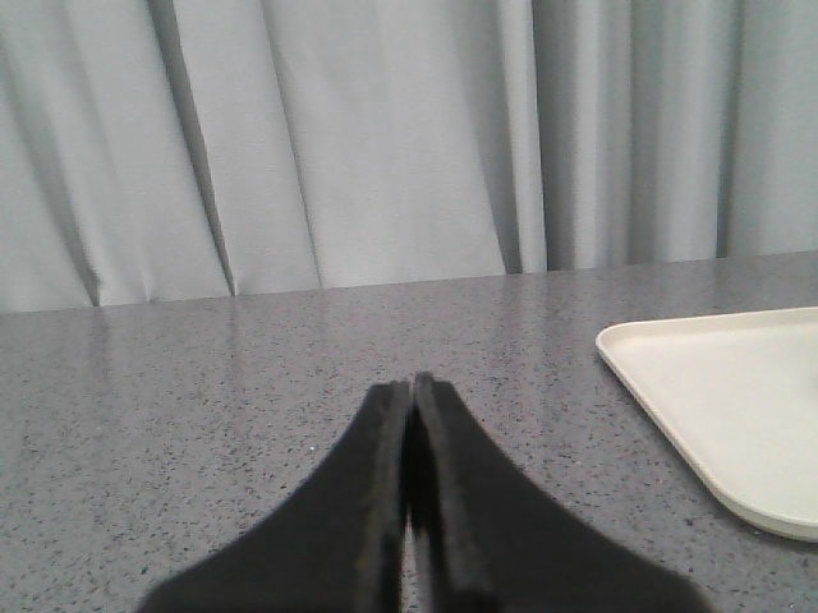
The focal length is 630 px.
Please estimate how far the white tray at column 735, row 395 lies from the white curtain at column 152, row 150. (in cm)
Around 52.4 cm.
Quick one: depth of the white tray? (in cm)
Approximately 35.3 cm.
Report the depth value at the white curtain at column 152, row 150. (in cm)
Around 59.6 cm.
